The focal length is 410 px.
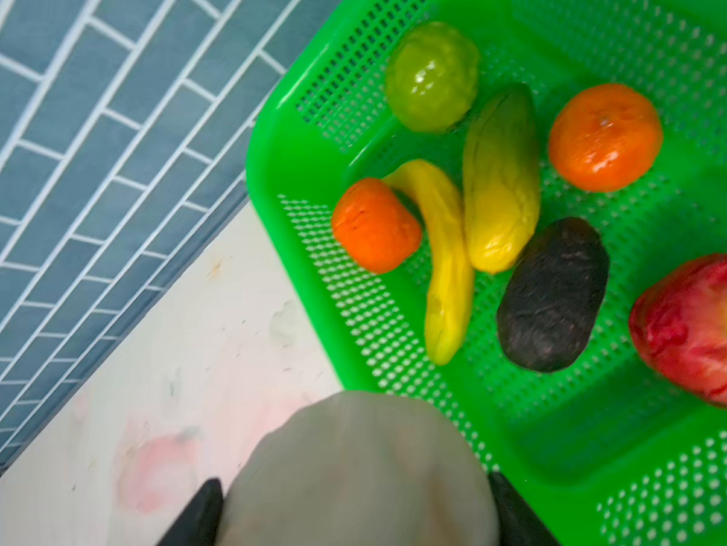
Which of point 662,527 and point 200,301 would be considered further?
point 200,301

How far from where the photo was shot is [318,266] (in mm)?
300

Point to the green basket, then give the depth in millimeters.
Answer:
(699, 41), 206 millimeters

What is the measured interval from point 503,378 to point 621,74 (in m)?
0.204

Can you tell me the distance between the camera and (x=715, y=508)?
0.177m

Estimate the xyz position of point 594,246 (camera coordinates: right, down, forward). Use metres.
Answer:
(0.133, -0.015, 0.242)

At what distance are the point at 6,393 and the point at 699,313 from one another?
830mm

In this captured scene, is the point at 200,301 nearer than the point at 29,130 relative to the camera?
No

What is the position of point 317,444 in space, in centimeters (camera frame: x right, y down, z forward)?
(-1.0, 3.3, 8.4)

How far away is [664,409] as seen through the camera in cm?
24.8

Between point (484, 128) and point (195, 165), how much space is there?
1.046ft

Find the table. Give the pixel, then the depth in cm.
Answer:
[167, 362], 51.8 cm

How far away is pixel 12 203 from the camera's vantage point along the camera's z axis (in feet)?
1.256

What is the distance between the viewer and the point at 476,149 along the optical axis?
28.3 cm

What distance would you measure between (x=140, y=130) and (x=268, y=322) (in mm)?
220

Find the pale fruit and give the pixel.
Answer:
(355, 443)

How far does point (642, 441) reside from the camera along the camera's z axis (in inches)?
9.86

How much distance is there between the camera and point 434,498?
79 mm

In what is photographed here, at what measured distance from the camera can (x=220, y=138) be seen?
43.5cm

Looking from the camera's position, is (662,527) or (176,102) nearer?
(662,527)
